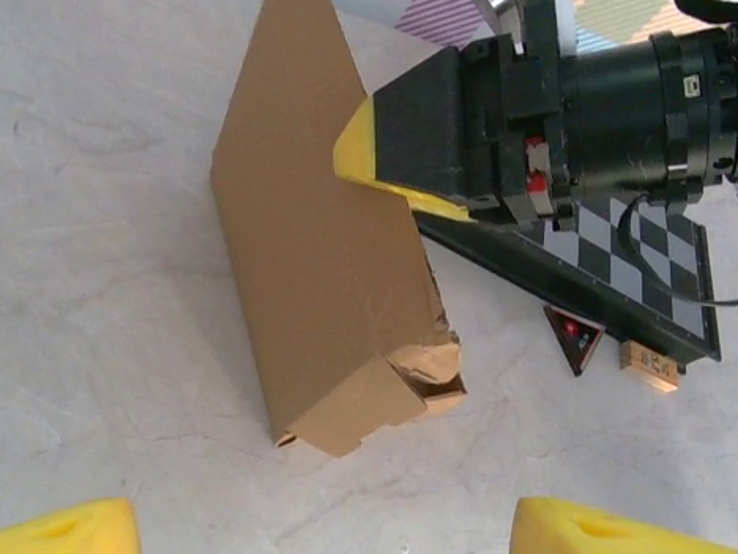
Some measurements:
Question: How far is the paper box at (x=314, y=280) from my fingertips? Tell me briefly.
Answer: The separation between the fingertips and the paper box at (x=314, y=280) measures 23.3 cm.

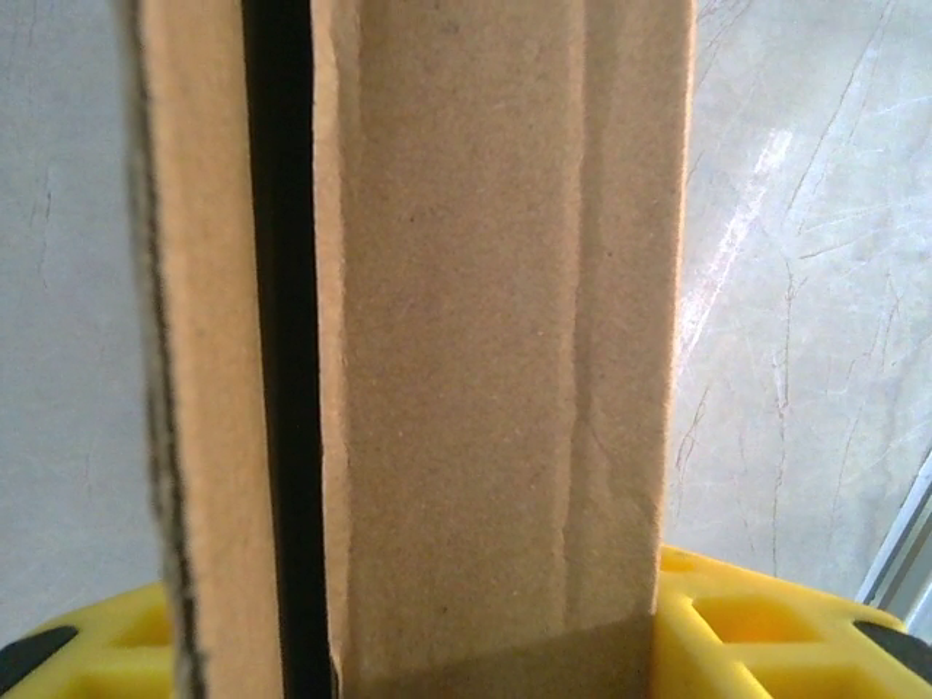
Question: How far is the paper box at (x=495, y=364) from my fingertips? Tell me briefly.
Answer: The separation between the fingertips and the paper box at (x=495, y=364) measures 5.2 cm.

